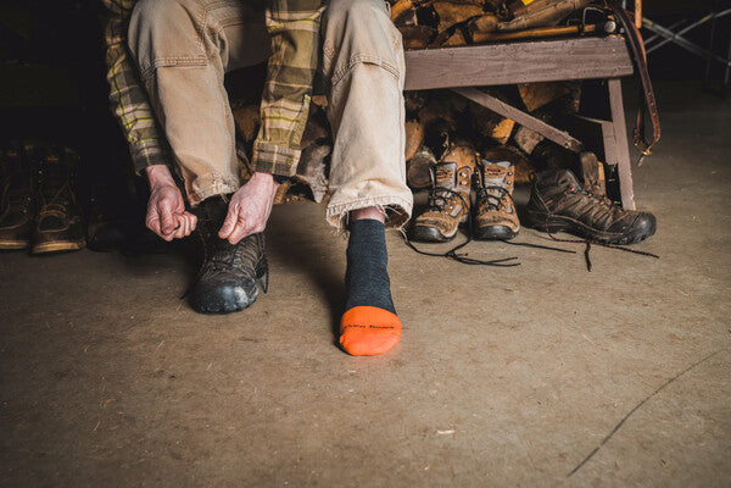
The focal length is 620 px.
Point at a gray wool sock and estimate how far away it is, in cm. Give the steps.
Position in the image: (368, 266)
Edges: (364, 218), (370, 305)
Size in the image = sqrt((370 - 364)^2 + (305 - 218)^2) = 87 px
Real size ≈ 15.0 cm
Distance from the camera = focal length * real size / size in the image = 620 * 15.0 / 87 = 106.9 cm
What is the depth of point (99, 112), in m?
1.576
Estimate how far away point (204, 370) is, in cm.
96.5
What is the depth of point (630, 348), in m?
0.982
